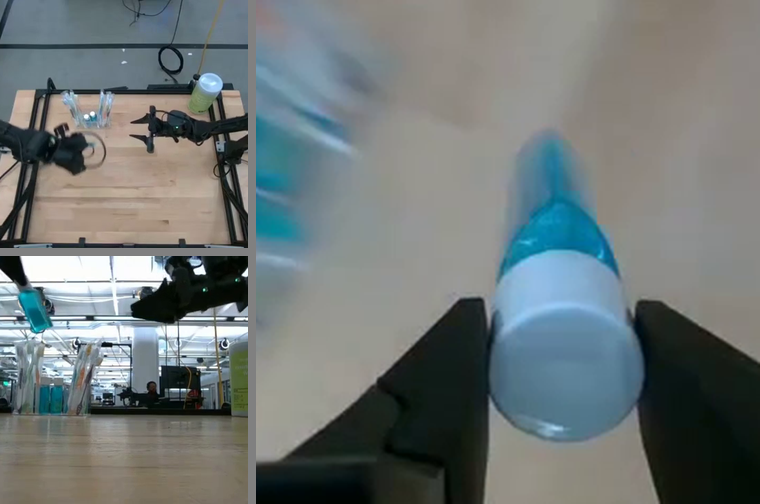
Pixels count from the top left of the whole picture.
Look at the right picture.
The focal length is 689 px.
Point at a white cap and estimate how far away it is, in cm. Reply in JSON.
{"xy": [557, 316], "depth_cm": 9.0}
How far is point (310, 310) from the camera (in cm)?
35.5
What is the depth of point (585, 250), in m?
0.108
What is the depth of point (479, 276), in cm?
33.5
